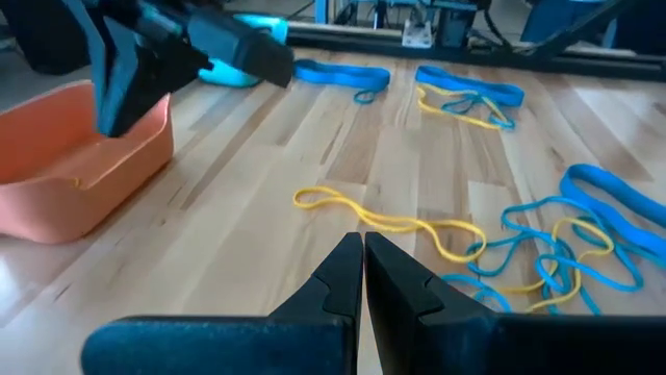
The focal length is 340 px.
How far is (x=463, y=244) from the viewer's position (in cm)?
24.5

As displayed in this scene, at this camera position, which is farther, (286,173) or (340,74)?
(340,74)

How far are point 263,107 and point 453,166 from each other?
0.233m

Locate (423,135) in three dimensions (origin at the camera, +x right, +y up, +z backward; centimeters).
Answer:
(9.6, 5.9, -36.8)

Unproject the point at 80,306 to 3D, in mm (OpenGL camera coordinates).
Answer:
(-149, -68, -196)

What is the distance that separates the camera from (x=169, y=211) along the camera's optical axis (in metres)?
0.262

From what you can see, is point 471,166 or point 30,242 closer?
point 30,242

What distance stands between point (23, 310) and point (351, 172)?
0.798 ft

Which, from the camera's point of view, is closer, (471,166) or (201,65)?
(201,65)

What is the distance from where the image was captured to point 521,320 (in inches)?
1.38

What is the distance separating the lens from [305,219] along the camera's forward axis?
0.856 ft

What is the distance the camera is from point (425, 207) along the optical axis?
0.275 m

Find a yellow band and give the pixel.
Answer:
[390, 218]

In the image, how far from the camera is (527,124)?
0.397 m

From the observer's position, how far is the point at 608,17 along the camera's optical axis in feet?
1.620

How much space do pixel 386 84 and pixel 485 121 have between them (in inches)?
5.64

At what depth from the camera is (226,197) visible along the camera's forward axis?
0.278 meters

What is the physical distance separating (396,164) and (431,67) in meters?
0.260
